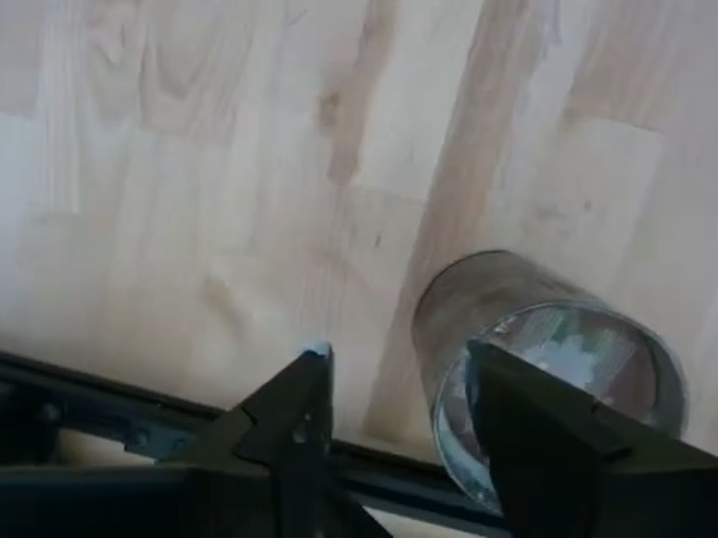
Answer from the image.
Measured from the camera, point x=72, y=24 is 21.7 cm away.
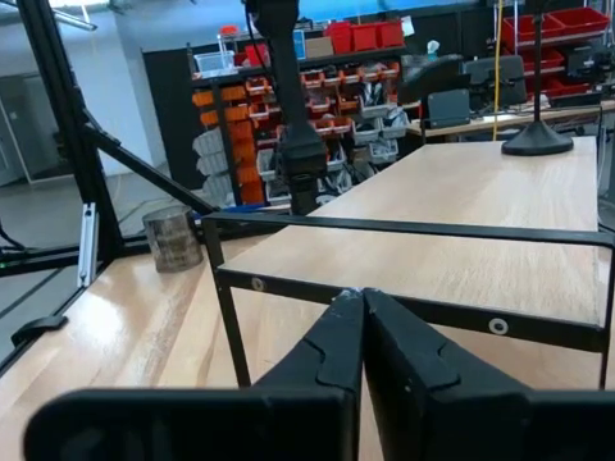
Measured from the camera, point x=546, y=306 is 17.5 cm away.
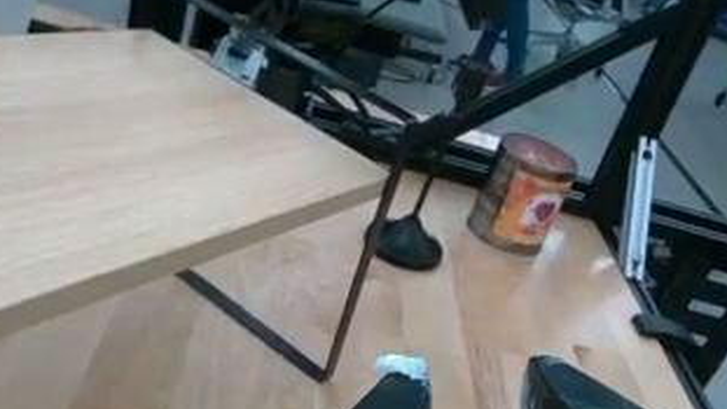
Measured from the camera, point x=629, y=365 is 57.3 cm away.
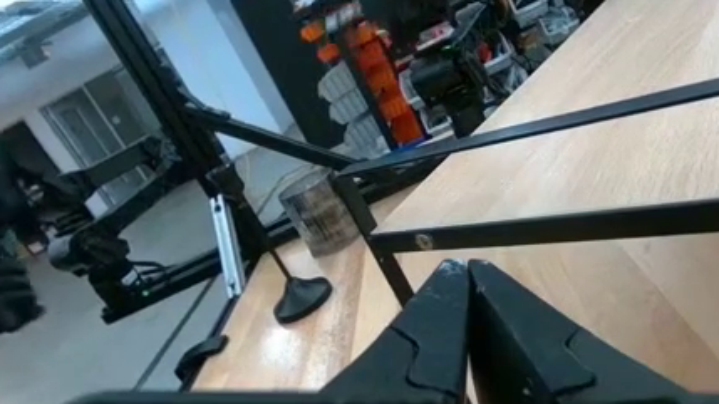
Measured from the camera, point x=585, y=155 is 23.9 cm away.
